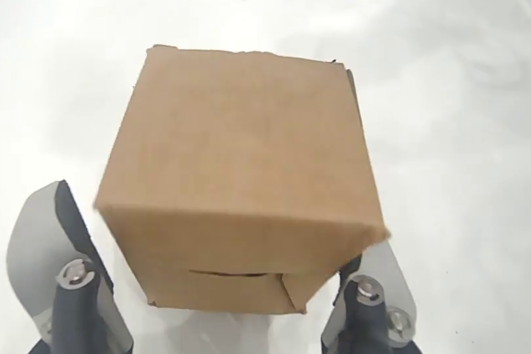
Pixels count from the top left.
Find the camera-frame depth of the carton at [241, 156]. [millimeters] 86
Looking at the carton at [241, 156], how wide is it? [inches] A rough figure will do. 3
